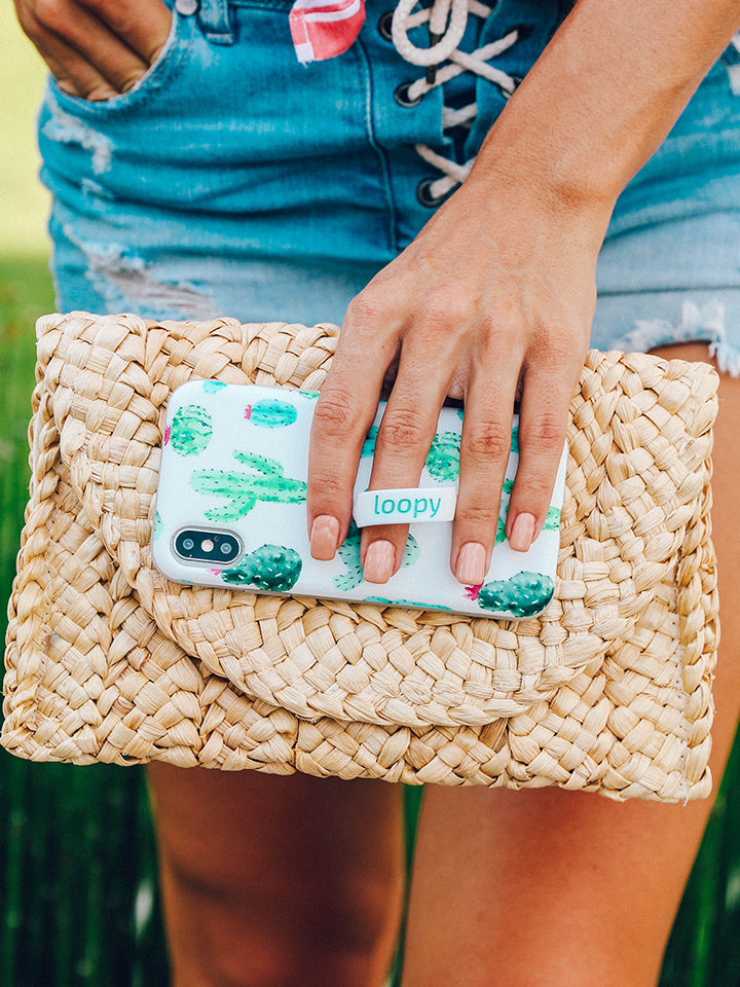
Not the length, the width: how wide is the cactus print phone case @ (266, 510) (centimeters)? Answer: 7.7 centimeters.
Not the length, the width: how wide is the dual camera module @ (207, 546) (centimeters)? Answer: 1.1 centimeters.
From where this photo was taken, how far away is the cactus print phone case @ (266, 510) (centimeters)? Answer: 44.6 centimeters.
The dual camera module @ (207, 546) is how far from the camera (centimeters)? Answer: 44.7 centimeters.
